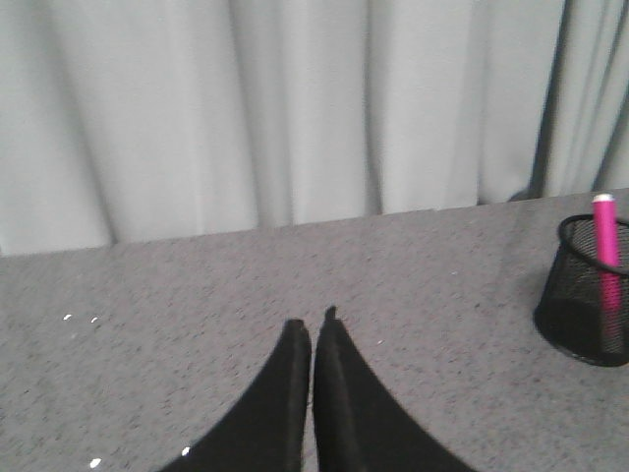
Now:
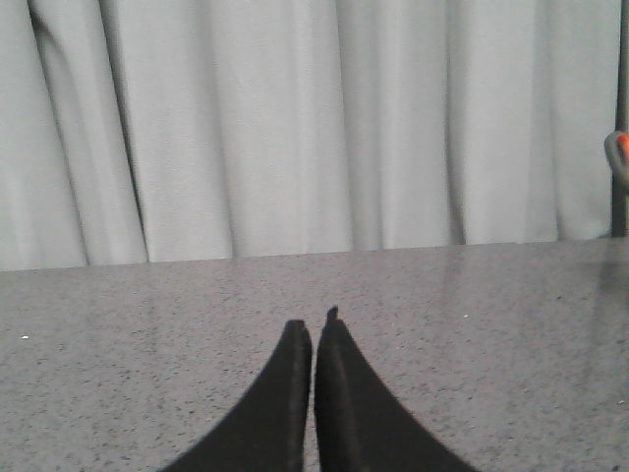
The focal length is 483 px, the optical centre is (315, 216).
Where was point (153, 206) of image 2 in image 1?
out of view
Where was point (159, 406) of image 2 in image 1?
out of view
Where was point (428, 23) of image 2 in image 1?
out of view
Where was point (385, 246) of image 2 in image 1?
[295, 218]
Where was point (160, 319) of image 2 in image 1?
[11, 368]
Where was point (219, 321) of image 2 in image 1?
[88, 368]
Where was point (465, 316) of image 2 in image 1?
[378, 340]
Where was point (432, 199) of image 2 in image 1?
[349, 167]
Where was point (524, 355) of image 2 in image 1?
[438, 405]
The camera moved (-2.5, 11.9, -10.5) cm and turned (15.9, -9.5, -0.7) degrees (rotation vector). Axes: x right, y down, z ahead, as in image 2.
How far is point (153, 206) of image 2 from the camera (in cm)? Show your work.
Same point in image 1: out of view, so can't triangulate
Depth ~ 59.6 cm
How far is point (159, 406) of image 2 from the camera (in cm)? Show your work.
Same point in image 1: out of view, so can't triangulate
Depth ~ 34.2 cm
